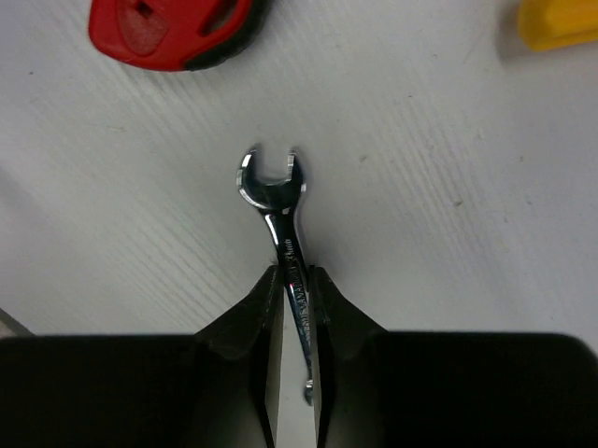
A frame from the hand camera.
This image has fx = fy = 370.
If a tool must reach the yellow handle located at column 561, row 19 from the side not facing the red folding knife located at column 169, row 28, is that right or left, from the camera's view?
right

To slide the red folding knife located at column 169, row 28 away from the yellow handle located at column 561, row 19, which way do I push it, right or left, from the camera's view?
left

